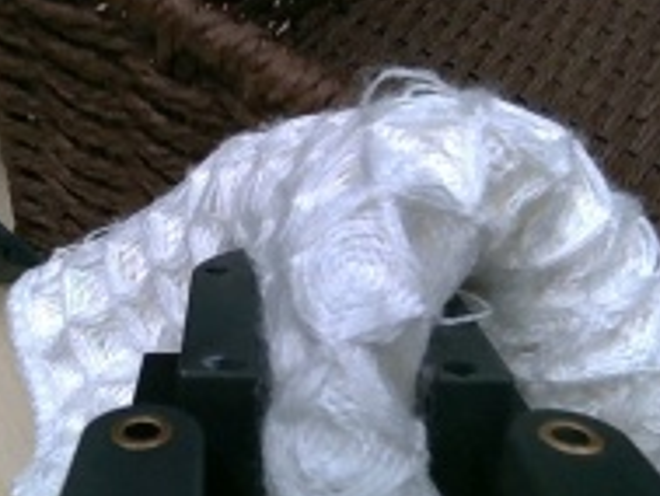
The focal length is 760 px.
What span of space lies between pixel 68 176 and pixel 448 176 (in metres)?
0.13

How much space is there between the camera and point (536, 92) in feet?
1.07

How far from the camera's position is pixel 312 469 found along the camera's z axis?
2.90 inches

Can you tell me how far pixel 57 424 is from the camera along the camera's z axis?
10.0 centimetres

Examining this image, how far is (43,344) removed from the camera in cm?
10.6

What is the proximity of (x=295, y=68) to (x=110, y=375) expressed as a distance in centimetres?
5.8

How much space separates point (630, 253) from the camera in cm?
8.8

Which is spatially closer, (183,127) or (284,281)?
(284,281)

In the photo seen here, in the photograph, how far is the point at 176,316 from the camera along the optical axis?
4.11 inches

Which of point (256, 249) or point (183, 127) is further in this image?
point (183, 127)

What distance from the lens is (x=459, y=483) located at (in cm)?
7.9

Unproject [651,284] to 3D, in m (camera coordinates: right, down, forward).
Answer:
(0.035, 0.004, 0.088)

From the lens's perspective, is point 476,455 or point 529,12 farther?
point 529,12

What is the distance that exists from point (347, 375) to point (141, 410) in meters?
0.02

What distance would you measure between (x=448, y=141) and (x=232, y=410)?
0.04m

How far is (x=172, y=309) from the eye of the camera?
10.5 cm

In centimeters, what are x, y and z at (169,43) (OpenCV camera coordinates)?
(-2.8, -3.6, 13.0)

